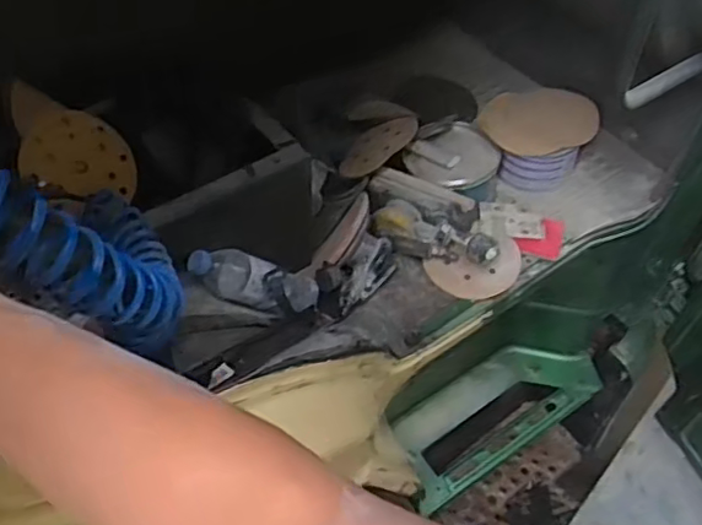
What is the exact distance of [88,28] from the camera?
3.343 feet

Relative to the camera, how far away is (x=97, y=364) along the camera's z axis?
31.2 cm

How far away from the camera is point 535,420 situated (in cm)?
142.9

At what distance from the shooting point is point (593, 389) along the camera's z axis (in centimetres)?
142.7

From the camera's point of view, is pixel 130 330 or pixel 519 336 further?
pixel 519 336

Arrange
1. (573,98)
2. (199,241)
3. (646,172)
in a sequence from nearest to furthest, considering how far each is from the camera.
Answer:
(199,241)
(573,98)
(646,172)

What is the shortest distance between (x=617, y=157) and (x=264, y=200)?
598mm

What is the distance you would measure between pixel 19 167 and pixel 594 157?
841 millimetres

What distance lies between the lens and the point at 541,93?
104.4 centimetres

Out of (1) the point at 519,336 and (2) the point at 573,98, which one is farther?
(1) the point at 519,336

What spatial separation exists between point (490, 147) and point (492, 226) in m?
0.126

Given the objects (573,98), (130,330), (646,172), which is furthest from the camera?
(646,172)

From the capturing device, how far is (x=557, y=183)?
1077mm

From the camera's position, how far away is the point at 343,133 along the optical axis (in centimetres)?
114.9

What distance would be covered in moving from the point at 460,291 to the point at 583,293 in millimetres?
342

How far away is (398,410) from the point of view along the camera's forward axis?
1248 mm

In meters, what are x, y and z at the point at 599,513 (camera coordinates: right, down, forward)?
(0.558, 0.563, 1.599)

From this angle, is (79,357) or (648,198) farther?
(648,198)

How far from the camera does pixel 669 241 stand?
112.2 centimetres

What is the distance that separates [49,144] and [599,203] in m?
0.799

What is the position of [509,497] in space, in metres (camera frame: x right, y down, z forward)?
(0.360, 0.532, 1.611)

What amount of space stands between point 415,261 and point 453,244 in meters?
0.064

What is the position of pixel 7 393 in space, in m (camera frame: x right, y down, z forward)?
(-0.142, 0.054, 0.295)
